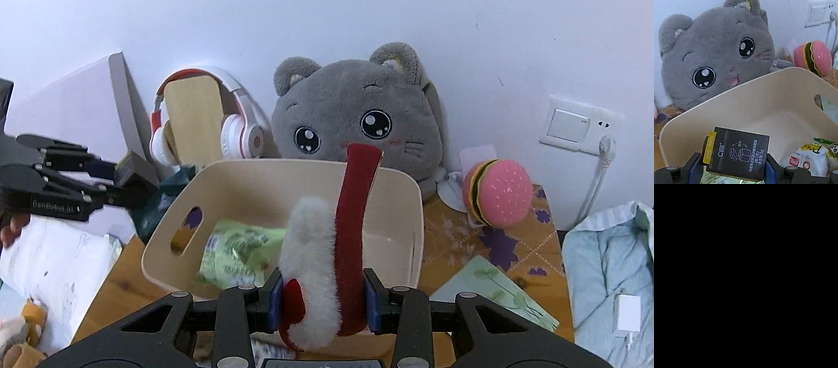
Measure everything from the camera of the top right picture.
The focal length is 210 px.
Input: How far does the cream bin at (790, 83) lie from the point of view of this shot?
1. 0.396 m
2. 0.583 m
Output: 1
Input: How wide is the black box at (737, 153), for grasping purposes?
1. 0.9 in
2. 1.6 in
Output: 2
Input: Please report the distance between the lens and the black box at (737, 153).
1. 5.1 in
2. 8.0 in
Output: 1
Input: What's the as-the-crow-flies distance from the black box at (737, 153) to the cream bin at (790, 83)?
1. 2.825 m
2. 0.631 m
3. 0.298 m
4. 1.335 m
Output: 3
